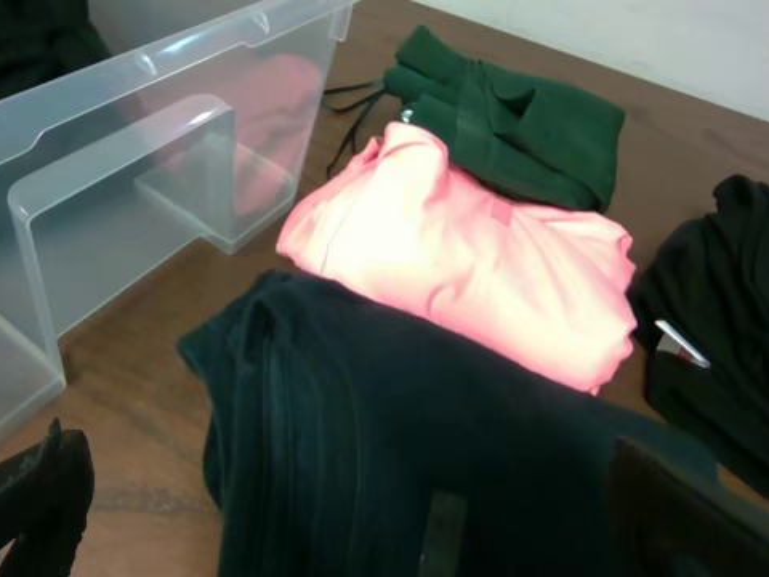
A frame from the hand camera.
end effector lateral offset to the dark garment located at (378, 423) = Right by 10mm
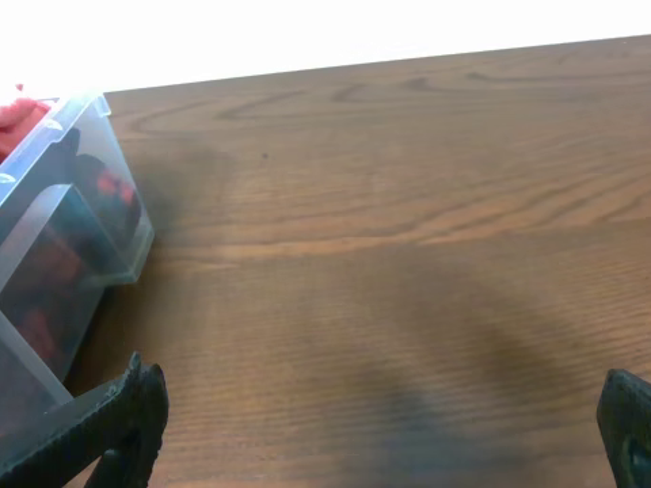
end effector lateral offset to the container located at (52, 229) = Left by 194mm
